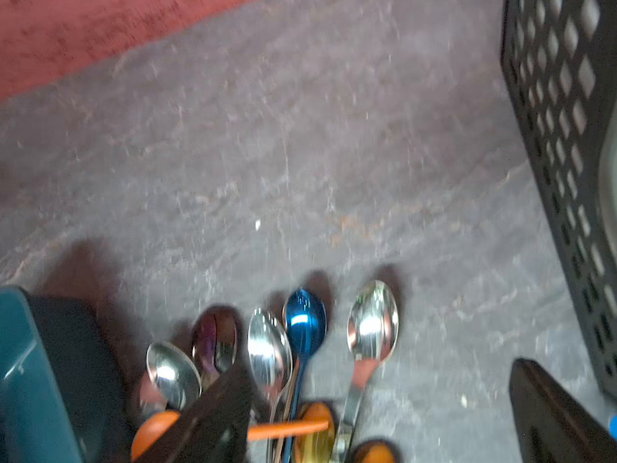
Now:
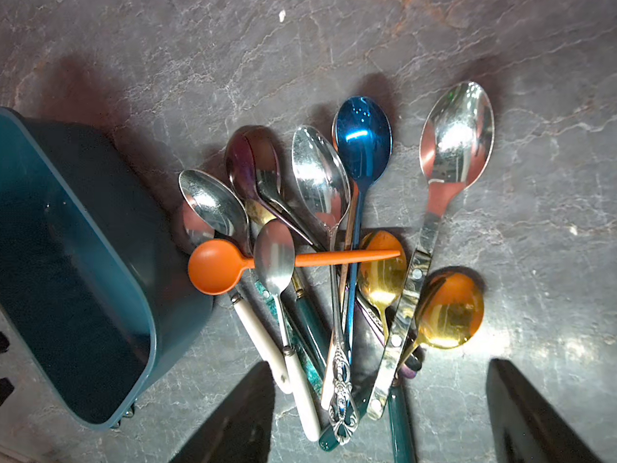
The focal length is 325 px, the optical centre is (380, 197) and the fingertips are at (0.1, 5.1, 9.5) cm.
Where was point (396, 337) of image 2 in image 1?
out of view
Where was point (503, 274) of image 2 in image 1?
[415, 444]
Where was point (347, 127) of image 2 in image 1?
[293, 312]
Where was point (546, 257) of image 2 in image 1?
[446, 426]
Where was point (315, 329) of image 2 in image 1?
out of view
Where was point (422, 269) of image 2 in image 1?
[345, 440]
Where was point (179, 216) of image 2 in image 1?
[137, 388]
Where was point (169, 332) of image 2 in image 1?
out of view
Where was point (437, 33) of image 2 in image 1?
[362, 244]
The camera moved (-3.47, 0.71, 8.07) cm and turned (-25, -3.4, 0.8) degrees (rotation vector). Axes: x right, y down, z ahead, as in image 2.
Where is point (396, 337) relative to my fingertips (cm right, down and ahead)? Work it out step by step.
Same point in image 1: out of view, so can't triangulate
Depth by eye ≈ 21.3 cm
Right of the camera ≈ 1.0 cm
Down from the camera ≈ 8.6 cm
Offset = (right, down, depth) - fingertips = (1.0, 8.6, 21.3) - (0.1, 5.1, 9.5) = (0.9, 3.5, 11.8) cm
Between the fingers? no
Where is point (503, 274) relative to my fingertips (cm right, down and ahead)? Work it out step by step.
Same point in image 1: (415, 444)
Lens distortion: small
Corrected for the turn = (415, 444) rotated by (25, 3.4, -0.8) degrees = (429, 268)
Shift in x = 429 - 503 = -74 px
Pixels from centre = 429 - 380 = 49 px
Depth = (focal length · move right - pixels from centre · move ahead) / shift = (325 · (-3.47) - 49 · 8.07) / (-74) = (-1127.75 - 395.43) / (-74) = -1523.18 / (-74) = 20.6 cm
Right of the camera ≈ 7.8 cm
Down from the camera ≈ 4.5 cm
Offset = (right, down, depth) - fingertips = (7.8, 4.5, 20.6) - (0.1, 5.1, 9.5) = (7.7, -0.6, 11.1) cm
Between the fingers? no
